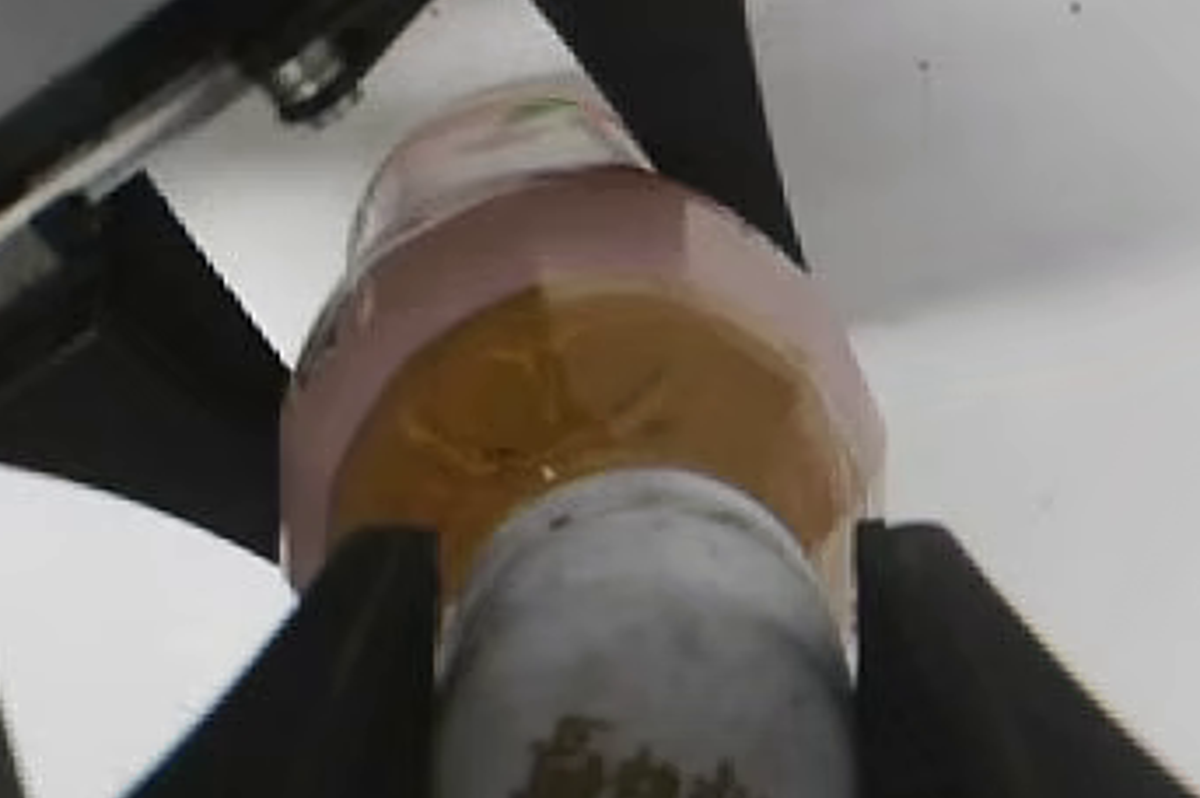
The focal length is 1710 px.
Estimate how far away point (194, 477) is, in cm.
18.2
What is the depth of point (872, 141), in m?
0.330
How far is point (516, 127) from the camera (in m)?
0.266
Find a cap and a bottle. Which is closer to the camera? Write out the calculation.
Cap: at (641, 722), depth: about 10.7 cm
Bottle: at (565, 365), depth: about 14.9 cm
Depths: 10.7 < 14.9
Closer to the camera: cap
